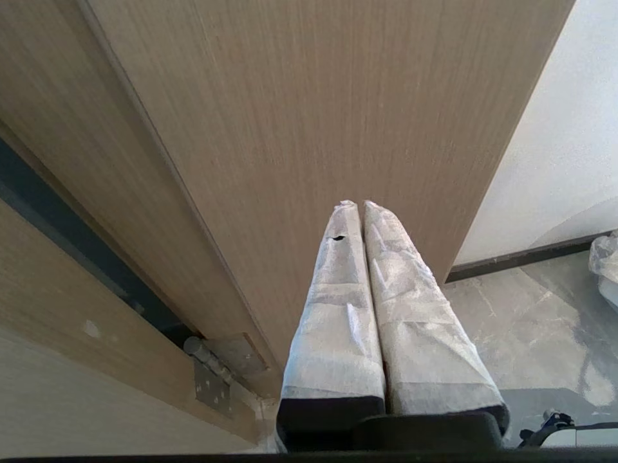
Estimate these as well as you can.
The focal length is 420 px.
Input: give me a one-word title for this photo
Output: doorway
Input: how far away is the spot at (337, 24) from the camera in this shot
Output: 16 centimeters
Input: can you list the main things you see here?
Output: there's a wooden door with a metal hinge, a pale wall with a dark skirting board, a shiny tiled floor, something wrapped in clear plastic, and two taped gripper fingers.
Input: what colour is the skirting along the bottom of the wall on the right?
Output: it's black, or a very dark grey.
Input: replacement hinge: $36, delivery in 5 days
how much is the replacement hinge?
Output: the replacement hinge costs $36.
